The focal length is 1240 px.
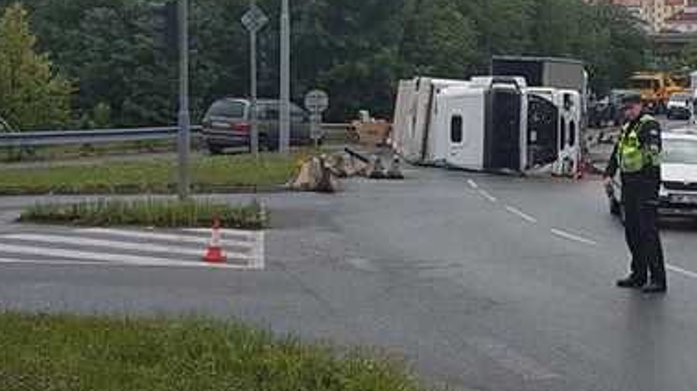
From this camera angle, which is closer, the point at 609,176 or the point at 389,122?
the point at 609,176

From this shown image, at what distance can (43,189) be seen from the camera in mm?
23766

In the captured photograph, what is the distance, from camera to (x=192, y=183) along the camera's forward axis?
2472 cm

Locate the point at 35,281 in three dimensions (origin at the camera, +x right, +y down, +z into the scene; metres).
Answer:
(-3.20, 0.88, 12.63)

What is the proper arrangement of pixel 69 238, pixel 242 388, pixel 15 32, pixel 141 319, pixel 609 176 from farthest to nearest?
pixel 15 32
pixel 69 238
pixel 609 176
pixel 141 319
pixel 242 388

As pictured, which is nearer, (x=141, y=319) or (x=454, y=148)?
(x=141, y=319)

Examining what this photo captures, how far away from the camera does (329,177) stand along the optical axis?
81.6 ft

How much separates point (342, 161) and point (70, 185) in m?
7.40

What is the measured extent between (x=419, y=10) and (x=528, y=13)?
23279mm

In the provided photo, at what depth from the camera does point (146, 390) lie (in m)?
6.87

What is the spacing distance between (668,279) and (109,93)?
34.5m

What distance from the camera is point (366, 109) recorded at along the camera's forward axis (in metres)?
50.7

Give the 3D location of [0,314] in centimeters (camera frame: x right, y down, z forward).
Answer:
(-270, 92, 955)

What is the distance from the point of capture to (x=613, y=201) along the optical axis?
2098cm

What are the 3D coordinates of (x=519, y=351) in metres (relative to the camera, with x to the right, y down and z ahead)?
(1.28, 1.17, 9.39)

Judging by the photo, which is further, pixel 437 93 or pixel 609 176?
pixel 437 93

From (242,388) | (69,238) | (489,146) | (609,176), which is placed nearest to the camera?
(242,388)

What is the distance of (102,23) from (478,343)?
124ft

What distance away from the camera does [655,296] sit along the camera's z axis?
40.1 ft

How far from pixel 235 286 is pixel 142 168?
1713 centimetres

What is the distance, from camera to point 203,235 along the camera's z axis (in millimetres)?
16948

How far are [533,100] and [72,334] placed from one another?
24337 mm

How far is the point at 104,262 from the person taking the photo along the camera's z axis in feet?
46.2
